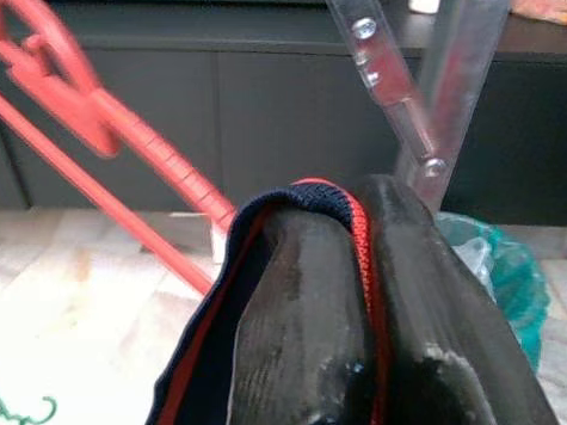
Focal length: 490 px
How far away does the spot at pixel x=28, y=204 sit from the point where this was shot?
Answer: Along the camera's viewing axis, the spot at pixel x=28, y=204 is 88.2 cm out.
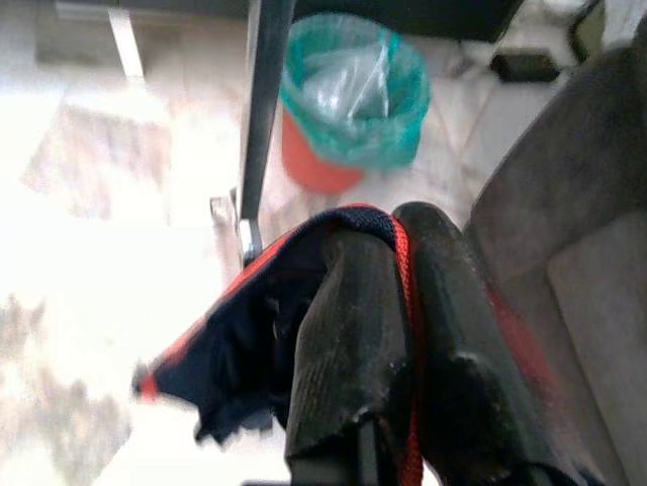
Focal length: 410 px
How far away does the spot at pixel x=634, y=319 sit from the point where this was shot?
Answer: Along the camera's viewing axis, the spot at pixel x=634, y=319 is 46.5 cm out.
